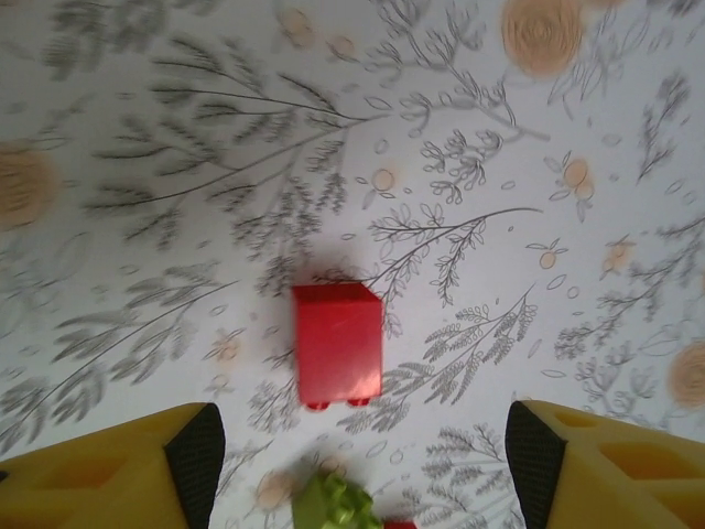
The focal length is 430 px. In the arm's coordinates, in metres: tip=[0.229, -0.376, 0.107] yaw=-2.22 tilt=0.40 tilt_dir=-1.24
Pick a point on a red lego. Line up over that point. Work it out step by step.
Red lego: at (338, 316)
Where the gripper would land: (324, 342)
Offset right in the picture ~ 0.006 m
Offset up in the picture ~ 0.009 m
Picture right, in the arm's axes = (cos(yaw), sin(yaw)) = (cos(-2.22), sin(-2.22)) = (-0.605, -0.797)
Picture up, in the arm's axes = (-sin(yaw), cos(yaw)) = (0.797, -0.605)
Move = offset right * picture right + offset up * picture up = 0.006 * (-0.605, -0.797) + 0.009 * (0.797, -0.605) = (0.004, -0.010) m
New position = tip + move = (0.229, -0.376) + (0.004, -0.010) = (0.233, -0.386) m
Length of the move = sqrt(0.004**2 + (-0.010)**2) = 0.011 m
Already lined up (within 0.02 m)? 0.011 < 0.02, so yes
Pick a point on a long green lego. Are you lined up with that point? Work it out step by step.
Long green lego: at (332, 501)
Where the gripper would land: (324, 342)
Offset right in the picture ~ 0.002 m
Offset up in the picture ~ -0.071 m
Picture right, in the arm's axes = (cos(yaw), sin(yaw)) = (cos(-2.22), sin(-2.22)) = (-0.605, -0.797)
Picture up, in the arm's axes = (-sin(yaw), cos(yaw)) = (0.797, -0.605)
Move = offset right * picture right + offset up * picture up = 0.002 * (-0.605, -0.797) + (-0.071) * (0.797, -0.605) = (-0.058, 0.041) m
New position = tip + move = (0.229, -0.376) + (-0.058, 0.041) = (0.171, -0.335) m
Length of the move = sqrt((-0.058)**2 + 0.041**2) = 0.071 m
Lined up (within 0.02 m)? 0.071 >= 0.02, so no
